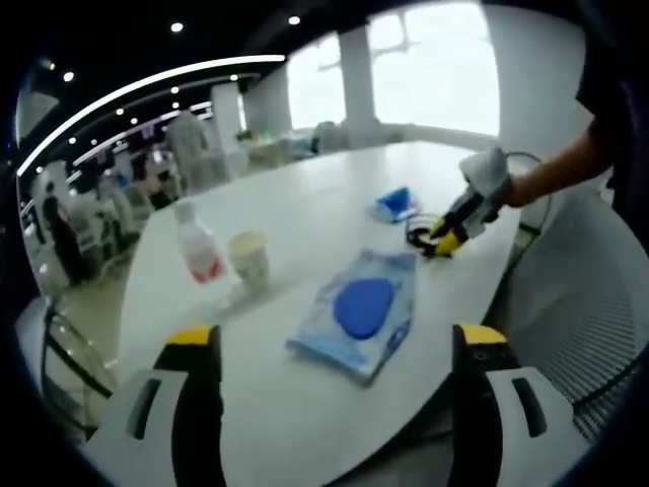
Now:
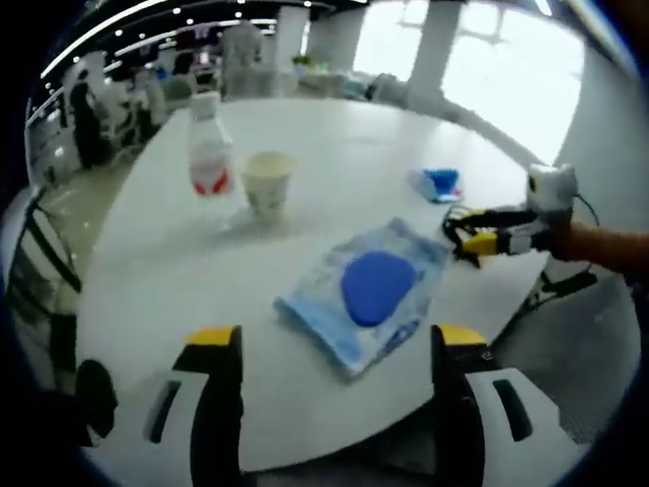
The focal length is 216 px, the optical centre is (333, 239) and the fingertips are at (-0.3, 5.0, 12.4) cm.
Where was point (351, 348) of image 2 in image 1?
[359, 358]
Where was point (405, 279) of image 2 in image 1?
[387, 292]
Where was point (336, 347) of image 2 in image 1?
[345, 360]
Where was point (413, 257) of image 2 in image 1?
[388, 273]
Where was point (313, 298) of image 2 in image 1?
[315, 331]
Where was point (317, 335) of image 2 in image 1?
[327, 356]
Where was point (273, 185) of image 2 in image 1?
[254, 258]
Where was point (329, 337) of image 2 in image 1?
[336, 355]
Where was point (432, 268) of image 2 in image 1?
[406, 275]
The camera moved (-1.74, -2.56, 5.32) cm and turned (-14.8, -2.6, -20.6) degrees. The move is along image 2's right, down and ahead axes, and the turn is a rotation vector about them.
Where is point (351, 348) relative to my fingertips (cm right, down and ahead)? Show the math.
Same point in image 1: (359, 358)
Lens distortion: too large to triangulate
Depth by eye ~ 18.0 cm
Right of the camera ~ 1.7 cm
Down from the camera ~ 10.1 cm
From the fingertips = (right, down, depth) - fingertips = (1.7, 10.1, 18.0) - (-0.3, 5.0, 12.4) = (2.0, 5.1, 5.6) cm
Would closing now pinch that exact spot? no
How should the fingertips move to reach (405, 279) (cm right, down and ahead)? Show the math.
Same point in image 1: (387, 292)
Lens distortion: small
Without the rotation = (387, 292) rotated by (14.8, 2.6, 20.6) degrees = (383, 253)
Disparity in y = 253 - 279 = -26 px
Pixels from centre = 253 - 239 = 14 px
Depth = (focal length * move down - pixels from centre * move ahead) / disparity = (216 * (-2.56) - 14 * 5.32) / (-26) = (-552.96 - 74.48) / (-26) = -627.44 / (-26) = 24.1 cm
Right of the camera ~ 8.5 cm
Down from the camera ~ 4.8 cm
From the fingertips = (right, down, depth) - fingertips = (8.5, 4.8, 24.1) - (-0.3, 5.0, 12.4) = (8.8, -0.2, 11.7) cm
Would closing now pinch that exact spot? no
